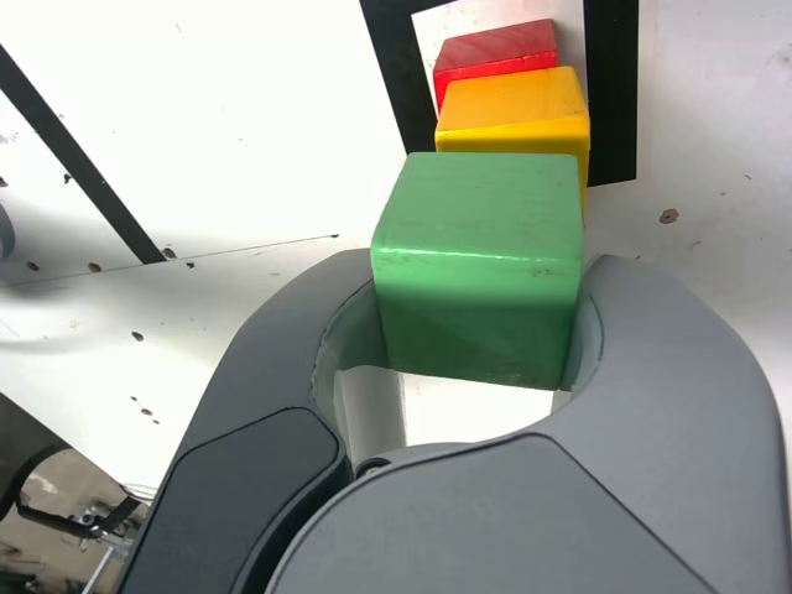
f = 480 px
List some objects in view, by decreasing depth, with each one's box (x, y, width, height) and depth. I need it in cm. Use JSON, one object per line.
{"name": "red cube block", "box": [433, 20, 124, 91], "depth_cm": 16.0}
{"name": "yellow cube block", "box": [436, 67, 154, 138], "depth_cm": 13.0}

